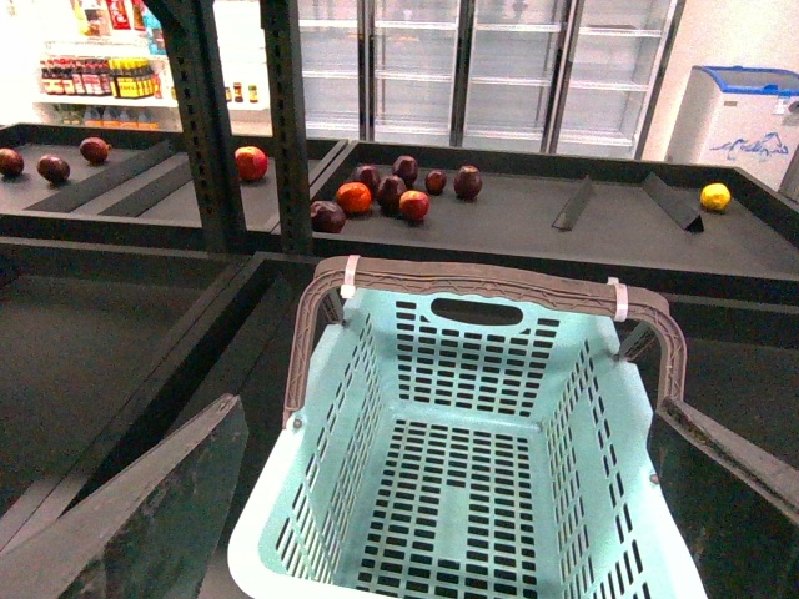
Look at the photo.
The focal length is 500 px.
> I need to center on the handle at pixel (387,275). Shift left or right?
left
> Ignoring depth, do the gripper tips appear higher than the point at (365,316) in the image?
no
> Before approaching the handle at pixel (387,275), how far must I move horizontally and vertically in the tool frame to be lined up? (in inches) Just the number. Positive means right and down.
-0.7, 4.1
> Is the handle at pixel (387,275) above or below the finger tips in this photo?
above
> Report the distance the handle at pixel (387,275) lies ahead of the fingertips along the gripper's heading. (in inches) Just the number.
10.5
